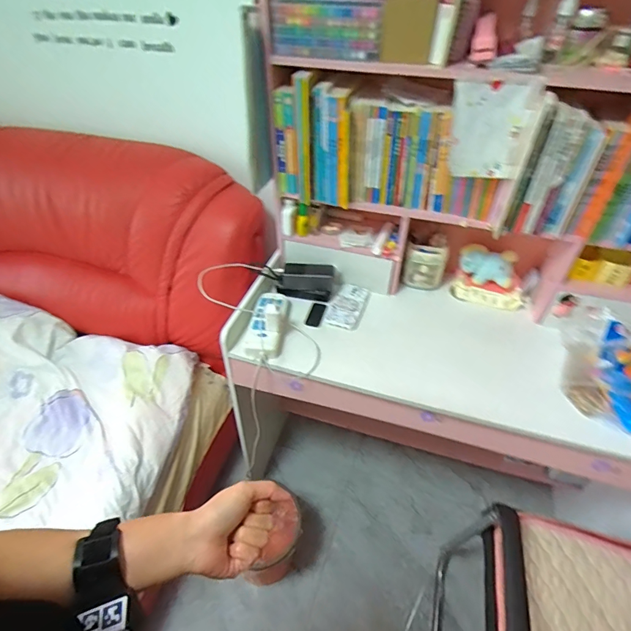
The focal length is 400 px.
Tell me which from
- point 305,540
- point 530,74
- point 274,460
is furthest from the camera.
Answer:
point 274,460

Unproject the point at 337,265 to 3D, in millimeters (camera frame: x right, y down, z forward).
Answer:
(59, -131, 1058)

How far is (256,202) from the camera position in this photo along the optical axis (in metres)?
1.08

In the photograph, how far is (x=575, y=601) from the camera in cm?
80.5

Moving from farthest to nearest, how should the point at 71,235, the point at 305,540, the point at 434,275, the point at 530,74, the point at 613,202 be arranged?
1. the point at 305,540
2. the point at 71,235
3. the point at 434,275
4. the point at 613,202
5. the point at 530,74

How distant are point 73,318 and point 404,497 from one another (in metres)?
1.26

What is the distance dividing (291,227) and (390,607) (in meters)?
1.11

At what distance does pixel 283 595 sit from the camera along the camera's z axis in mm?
1198

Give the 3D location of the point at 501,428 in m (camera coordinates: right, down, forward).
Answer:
(0.377, 0.229, 0.820)

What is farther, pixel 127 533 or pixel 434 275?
pixel 434 275

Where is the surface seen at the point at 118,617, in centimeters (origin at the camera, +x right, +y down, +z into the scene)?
(-15.2, 23.3, 31.1)

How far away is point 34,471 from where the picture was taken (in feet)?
3.20

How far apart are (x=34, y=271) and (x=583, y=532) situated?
1723 millimetres

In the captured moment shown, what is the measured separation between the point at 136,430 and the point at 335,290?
0.60 metres

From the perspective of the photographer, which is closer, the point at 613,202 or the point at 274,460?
the point at 613,202

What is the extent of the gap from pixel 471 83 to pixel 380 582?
1318 millimetres

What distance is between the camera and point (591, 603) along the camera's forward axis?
2.643 feet

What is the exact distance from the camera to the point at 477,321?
40.47 inches

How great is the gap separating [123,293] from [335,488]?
3.148ft

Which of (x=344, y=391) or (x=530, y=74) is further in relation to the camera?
(x=344, y=391)

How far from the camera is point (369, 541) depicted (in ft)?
4.31

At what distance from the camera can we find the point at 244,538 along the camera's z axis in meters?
0.40

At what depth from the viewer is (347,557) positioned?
50.29 inches
